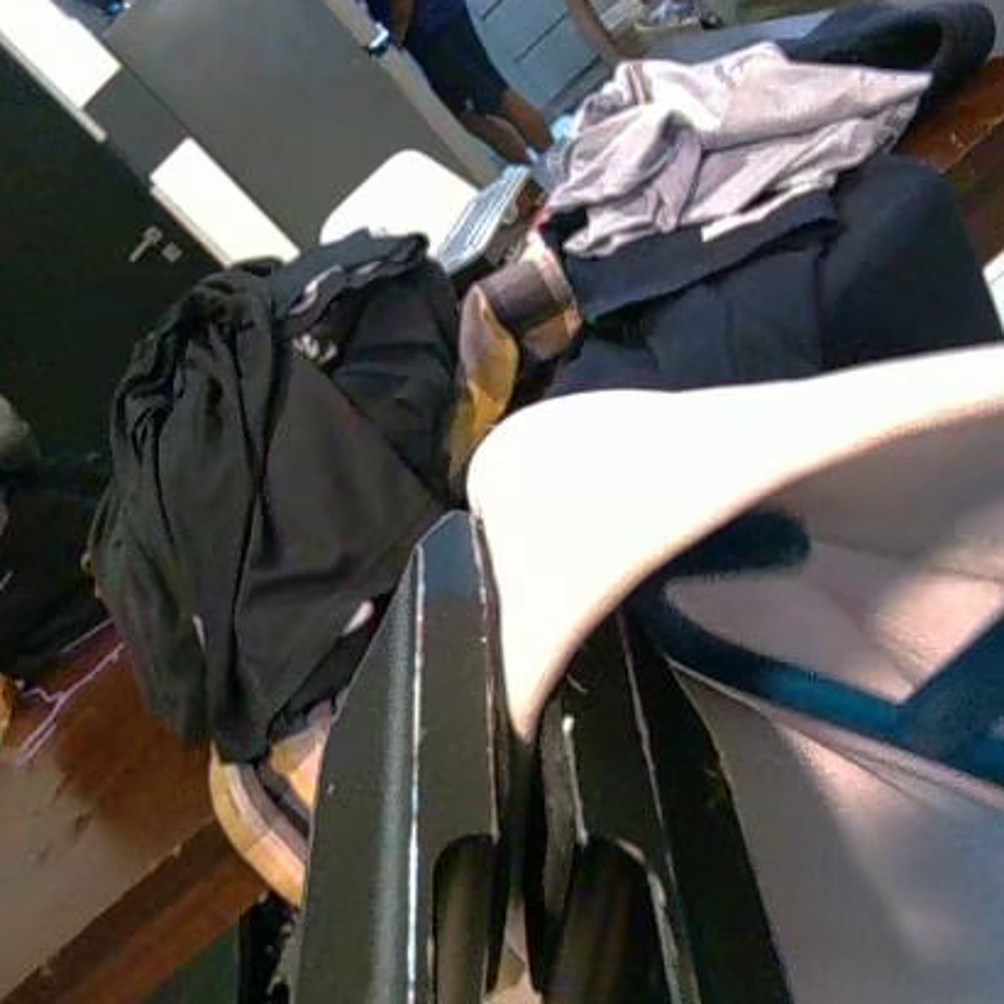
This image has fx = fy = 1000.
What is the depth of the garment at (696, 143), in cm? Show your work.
True span ≈ 23.8 cm
Opposite edges: (558, 170), (918, 100)
Apparent span = √((918 - 558)² + (170 - 100)²) = 367 px
Distance from the camera = focal length × true span / apparent span = 1000 × 23.8 / 367 = 64.9 cm
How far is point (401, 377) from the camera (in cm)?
65.6
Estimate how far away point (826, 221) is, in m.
0.55
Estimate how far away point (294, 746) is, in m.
0.59
